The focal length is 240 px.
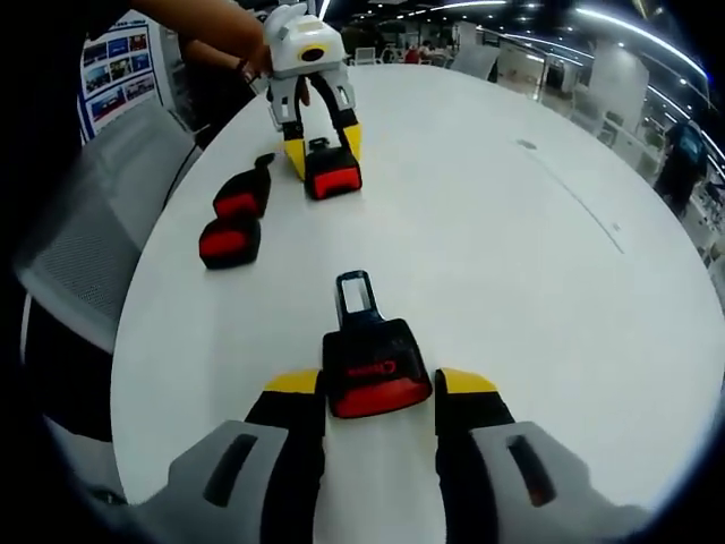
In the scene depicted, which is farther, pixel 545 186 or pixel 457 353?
pixel 545 186

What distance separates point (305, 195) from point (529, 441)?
9.96 inches

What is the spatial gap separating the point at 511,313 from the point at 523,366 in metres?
0.039

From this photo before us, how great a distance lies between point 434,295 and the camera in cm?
15.6

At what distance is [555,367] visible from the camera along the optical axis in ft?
0.373

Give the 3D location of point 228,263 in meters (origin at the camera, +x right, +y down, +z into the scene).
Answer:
(-0.114, -0.004, 0.170)

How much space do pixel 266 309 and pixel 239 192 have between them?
0.117m

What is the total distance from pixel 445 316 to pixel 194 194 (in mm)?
358

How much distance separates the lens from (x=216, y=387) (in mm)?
118

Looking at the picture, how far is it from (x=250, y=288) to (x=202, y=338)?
5.6 centimetres

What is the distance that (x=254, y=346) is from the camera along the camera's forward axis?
13.7 cm

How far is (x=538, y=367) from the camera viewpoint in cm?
11.6

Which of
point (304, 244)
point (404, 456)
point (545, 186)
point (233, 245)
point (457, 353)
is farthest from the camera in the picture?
point (545, 186)

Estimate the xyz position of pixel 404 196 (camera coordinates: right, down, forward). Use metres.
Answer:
(0.034, -0.069, 0.223)

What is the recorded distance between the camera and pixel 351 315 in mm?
135

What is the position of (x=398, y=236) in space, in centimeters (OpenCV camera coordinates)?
(2.3, -2.6, 19.0)

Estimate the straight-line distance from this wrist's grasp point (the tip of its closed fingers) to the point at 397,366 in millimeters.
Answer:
31

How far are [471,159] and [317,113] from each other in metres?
0.352

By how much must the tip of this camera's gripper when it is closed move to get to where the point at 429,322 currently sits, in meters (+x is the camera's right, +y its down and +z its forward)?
(0.034, -0.028, 0.019)

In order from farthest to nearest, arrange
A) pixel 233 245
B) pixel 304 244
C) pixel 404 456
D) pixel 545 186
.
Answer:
pixel 545 186, pixel 304 244, pixel 233 245, pixel 404 456

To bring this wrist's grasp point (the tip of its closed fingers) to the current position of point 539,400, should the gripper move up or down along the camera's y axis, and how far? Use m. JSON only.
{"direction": "down", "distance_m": 0.020}

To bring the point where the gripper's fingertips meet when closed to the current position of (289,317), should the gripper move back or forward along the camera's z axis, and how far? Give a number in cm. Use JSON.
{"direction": "forward", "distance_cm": 2.5}

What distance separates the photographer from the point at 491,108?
465 millimetres

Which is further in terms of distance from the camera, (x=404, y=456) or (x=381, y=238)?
(x=381, y=238)

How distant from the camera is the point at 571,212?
0.210m

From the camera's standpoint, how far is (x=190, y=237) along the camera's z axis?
0.210 m

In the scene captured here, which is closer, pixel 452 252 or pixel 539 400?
pixel 539 400
